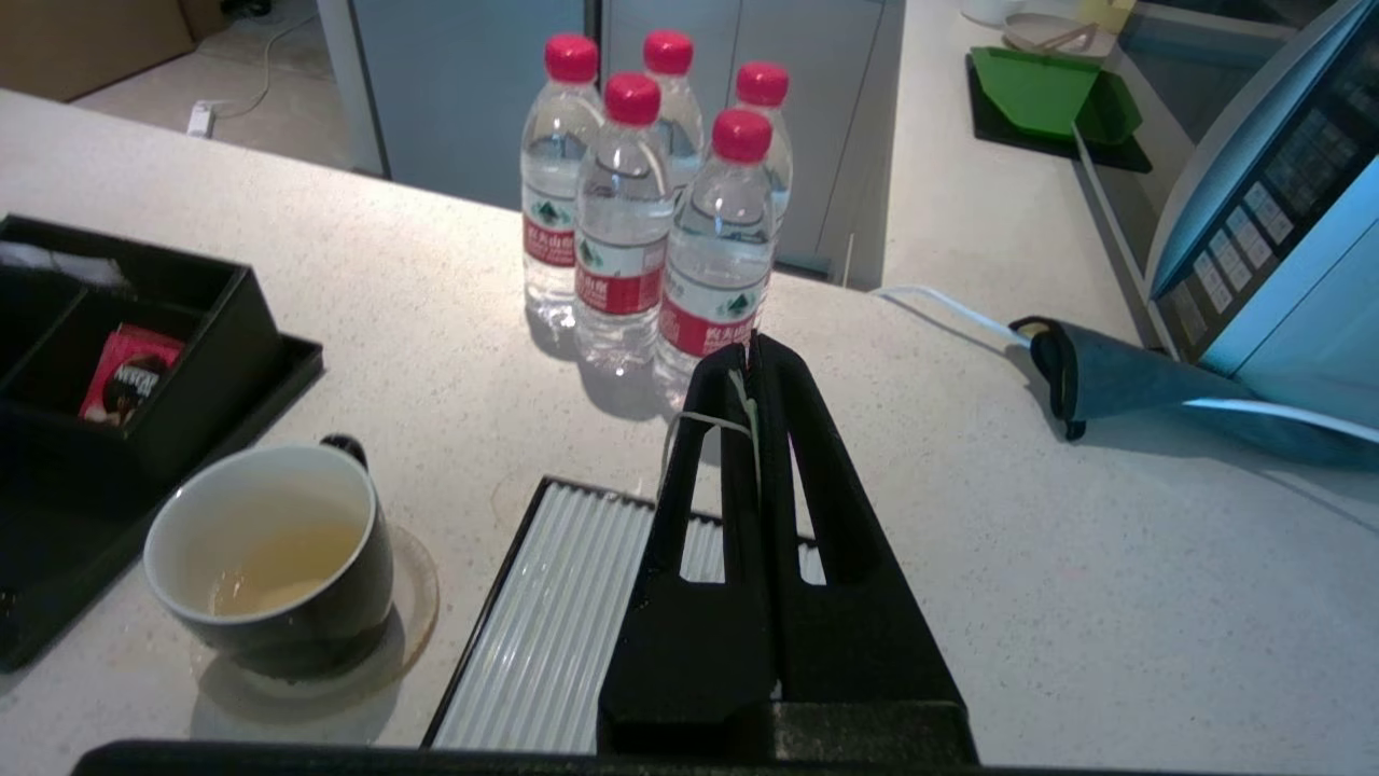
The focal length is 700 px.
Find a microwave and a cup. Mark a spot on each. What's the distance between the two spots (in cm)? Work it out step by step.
Microwave: at (1237, 217), depth ≈ 50.0 cm
Cup: at (275, 497), depth ≈ 33.1 cm
Difference across the image ≈ 62.4 cm
Depth difference = 50.0 − 33.1 = 16.9 cm
Total distance = √(difference across the image² + depth difference²) = √(62.4² + 16.9²) = 64.6 cm
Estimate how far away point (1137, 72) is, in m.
0.704
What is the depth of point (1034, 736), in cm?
36.3
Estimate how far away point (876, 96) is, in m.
1.480
